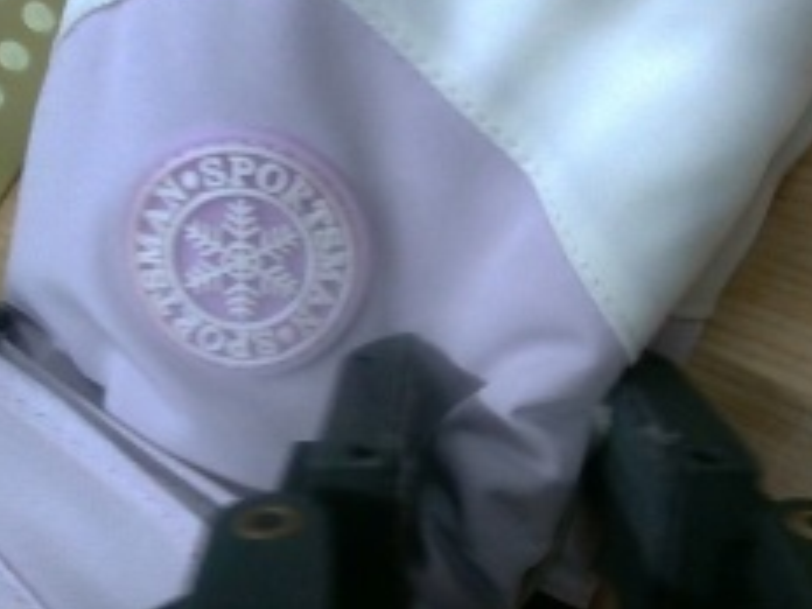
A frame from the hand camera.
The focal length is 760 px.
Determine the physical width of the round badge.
30mm
